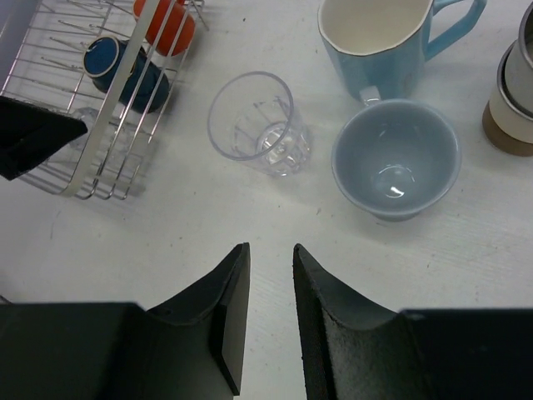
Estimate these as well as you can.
<question>I need the 3D location of the grey-blue cup in the camera's coordinate frame (x right, y down, z forward). What is it in mm?</question>
<answer>(106, -42, 282)</answer>
<question>Give the 3D coordinates of the light blue mug relative to the camera origin, in mm, with the axis convention x right, y down, z forward.</question>
<answer>(81, -128, 249)</answer>
